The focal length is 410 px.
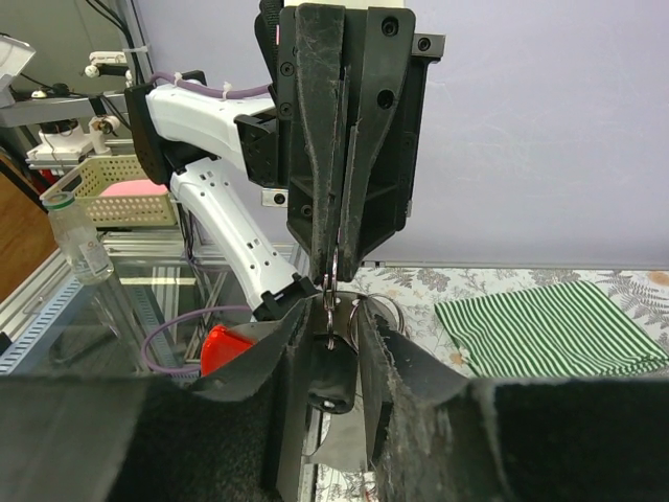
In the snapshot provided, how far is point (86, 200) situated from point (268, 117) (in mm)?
737

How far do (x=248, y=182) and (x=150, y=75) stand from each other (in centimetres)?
23.4

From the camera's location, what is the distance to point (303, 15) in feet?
0.56

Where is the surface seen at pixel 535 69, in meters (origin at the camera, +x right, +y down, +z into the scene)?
(0.299, -0.282, 0.614)

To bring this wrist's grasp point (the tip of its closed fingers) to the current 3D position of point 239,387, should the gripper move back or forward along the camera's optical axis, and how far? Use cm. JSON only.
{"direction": "back", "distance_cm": 7.8}

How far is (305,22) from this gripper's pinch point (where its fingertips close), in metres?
0.12

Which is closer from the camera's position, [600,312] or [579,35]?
[579,35]

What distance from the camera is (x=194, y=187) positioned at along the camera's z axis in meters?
0.49

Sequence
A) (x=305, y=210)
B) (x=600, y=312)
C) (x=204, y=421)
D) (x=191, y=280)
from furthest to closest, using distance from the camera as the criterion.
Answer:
(x=191, y=280), (x=600, y=312), (x=305, y=210), (x=204, y=421)

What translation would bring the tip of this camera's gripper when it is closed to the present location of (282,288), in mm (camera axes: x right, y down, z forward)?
(-66, 21, 346)

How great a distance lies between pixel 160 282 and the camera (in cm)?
75.8

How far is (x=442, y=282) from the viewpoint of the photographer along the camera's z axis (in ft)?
2.39

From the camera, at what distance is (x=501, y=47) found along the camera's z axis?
0.60 meters

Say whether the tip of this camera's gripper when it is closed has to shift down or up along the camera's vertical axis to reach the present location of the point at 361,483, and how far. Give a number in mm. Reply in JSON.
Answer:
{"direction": "down", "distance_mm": 240}

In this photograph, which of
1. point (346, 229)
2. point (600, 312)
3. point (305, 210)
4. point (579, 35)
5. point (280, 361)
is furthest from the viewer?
point (600, 312)

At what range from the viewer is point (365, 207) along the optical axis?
7.63 inches

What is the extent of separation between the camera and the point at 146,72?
62.8 centimetres

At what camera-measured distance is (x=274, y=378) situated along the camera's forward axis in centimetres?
7.9

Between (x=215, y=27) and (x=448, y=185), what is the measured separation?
45.9 centimetres

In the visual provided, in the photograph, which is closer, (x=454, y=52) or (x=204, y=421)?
(x=204, y=421)

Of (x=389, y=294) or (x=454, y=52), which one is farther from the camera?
(x=389, y=294)

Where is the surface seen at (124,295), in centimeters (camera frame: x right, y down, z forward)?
(-38.5, 7.2, 73.4)

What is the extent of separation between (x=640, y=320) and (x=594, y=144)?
0.29 metres

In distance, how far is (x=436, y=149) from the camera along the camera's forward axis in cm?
70.0

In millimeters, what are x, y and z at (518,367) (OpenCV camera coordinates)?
(251, 156, 566)

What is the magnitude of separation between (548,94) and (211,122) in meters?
0.53

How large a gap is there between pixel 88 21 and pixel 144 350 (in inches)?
75.13
